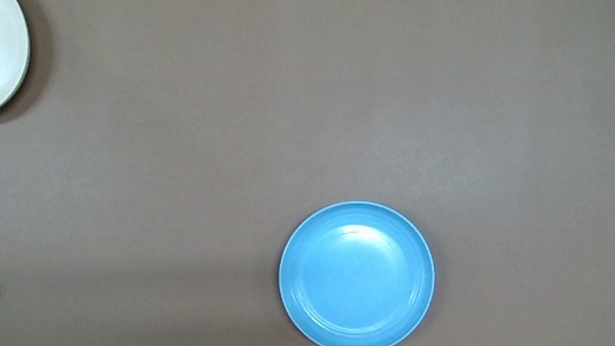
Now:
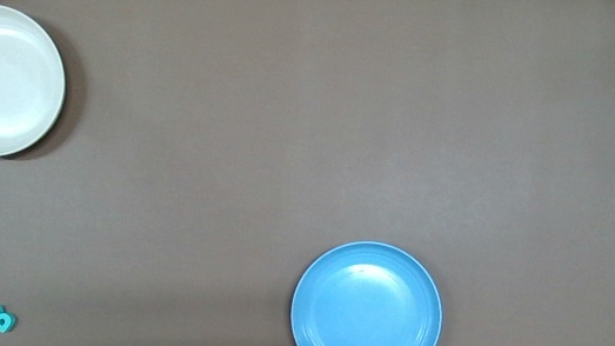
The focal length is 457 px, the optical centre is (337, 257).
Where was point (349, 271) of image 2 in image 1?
[339, 232]
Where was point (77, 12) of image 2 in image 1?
out of view
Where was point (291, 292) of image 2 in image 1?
[278, 256]
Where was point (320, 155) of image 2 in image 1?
[305, 112]
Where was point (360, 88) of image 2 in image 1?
[345, 38]
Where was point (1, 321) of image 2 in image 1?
out of view
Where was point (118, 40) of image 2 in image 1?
out of view
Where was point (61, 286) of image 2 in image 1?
[42, 256]
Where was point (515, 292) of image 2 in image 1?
[511, 250]
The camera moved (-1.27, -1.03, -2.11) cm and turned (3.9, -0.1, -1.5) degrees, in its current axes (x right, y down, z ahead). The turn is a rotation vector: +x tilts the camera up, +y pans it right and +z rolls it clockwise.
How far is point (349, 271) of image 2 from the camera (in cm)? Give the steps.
In image 1: (339, 232)
Lens distortion: small
Corrected for the turn = (339, 232) rotated by (-3.9, 0.1, 1.5) degrees = (340, 263)
Parallax in x = 340 − 349 = -9 px, too small to triangulate
Estimated depth ≈ 61.2 cm
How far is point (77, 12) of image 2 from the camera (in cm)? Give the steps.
In image 1: out of view, so can't triangulate
Estimated depth ≈ 61.2 cm
